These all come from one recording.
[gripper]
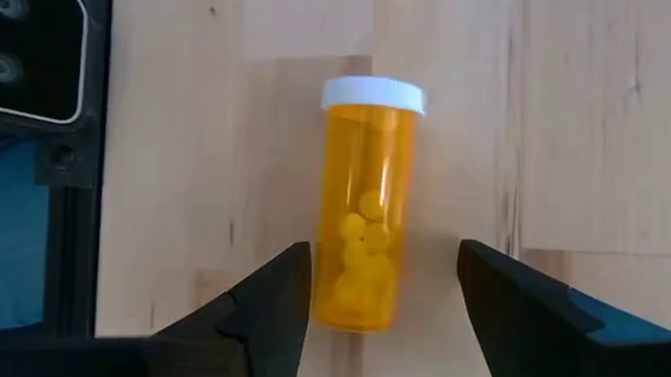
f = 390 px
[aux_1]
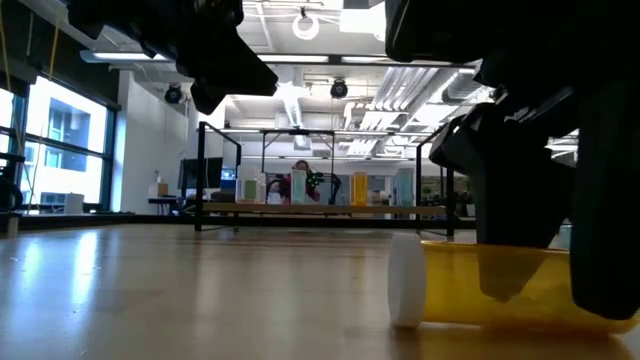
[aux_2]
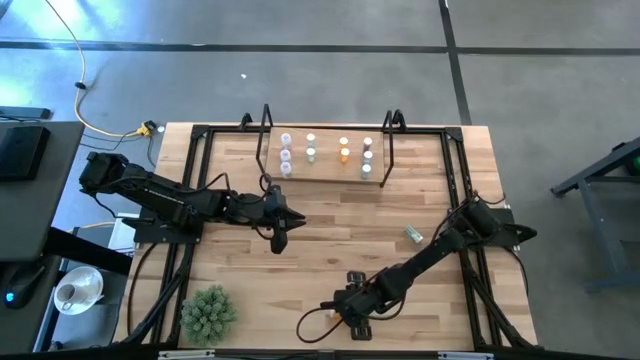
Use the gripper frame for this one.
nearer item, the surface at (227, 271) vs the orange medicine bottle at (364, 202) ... orange medicine bottle at (364, 202)
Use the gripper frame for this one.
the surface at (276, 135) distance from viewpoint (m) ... 0.125
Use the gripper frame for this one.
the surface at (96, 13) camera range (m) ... 0.137
